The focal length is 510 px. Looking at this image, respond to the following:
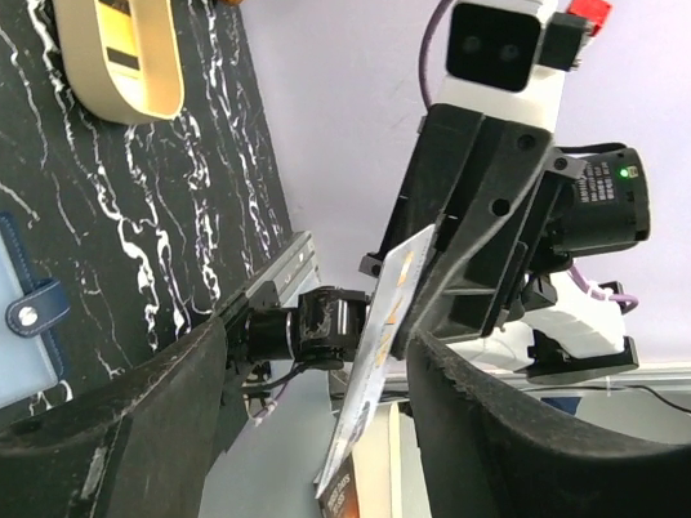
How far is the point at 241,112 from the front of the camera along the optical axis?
26.19 inches

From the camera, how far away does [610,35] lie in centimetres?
65.2

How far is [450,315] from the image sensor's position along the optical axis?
0.761 ft

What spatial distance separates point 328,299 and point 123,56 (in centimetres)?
30.8

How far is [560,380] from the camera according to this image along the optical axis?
1.830ft

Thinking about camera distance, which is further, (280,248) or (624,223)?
(280,248)

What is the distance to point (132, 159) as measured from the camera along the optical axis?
0.434 meters

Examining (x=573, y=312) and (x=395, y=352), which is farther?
(x=573, y=312)

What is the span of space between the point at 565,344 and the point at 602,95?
0.368 metres

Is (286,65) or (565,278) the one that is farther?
(286,65)

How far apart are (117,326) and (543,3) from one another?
0.358m

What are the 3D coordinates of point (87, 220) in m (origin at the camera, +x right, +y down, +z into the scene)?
(-0.196, -0.029, 0.373)

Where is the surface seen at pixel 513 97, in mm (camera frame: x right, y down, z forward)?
(82, -79, 250)

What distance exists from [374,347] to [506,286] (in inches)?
4.13

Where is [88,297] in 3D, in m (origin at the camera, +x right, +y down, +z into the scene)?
(-0.192, 0.028, 0.366)

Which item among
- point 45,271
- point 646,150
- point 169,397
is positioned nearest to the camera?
point 169,397

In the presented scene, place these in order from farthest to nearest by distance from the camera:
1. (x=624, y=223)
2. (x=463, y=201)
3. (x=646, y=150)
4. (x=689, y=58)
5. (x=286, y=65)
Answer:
(x=286, y=65) → (x=646, y=150) → (x=689, y=58) → (x=624, y=223) → (x=463, y=201)

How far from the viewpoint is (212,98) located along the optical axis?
591mm

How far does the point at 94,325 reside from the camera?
1.210ft

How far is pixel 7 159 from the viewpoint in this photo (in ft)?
1.018

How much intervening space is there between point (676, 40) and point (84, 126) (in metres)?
0.682

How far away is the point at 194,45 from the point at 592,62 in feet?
1.644

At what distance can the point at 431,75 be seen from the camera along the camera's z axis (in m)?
0.727
